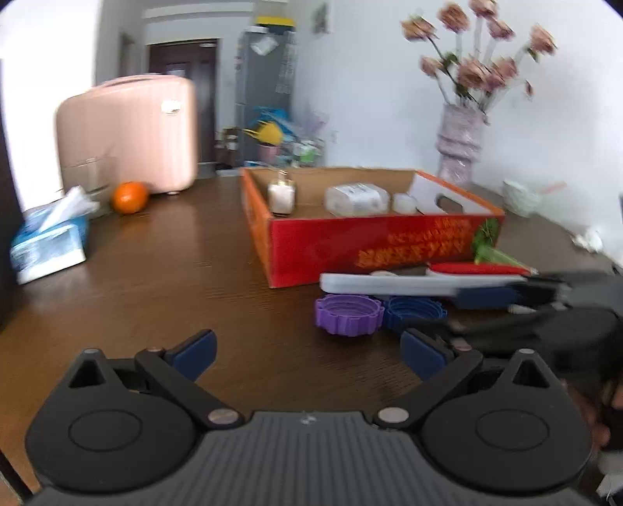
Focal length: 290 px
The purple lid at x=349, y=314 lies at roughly 0.21 m from the camera.
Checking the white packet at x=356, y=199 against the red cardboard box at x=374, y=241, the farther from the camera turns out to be the white packet.
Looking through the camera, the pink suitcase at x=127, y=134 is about 0.42 m away.
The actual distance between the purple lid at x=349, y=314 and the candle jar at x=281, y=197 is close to 0.25 m.
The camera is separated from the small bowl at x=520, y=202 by 0.58 m.
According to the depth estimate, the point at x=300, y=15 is 2.17 m from the camera.
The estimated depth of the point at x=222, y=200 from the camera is 0.49 m.
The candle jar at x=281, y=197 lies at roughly 0.41 m from the camera.
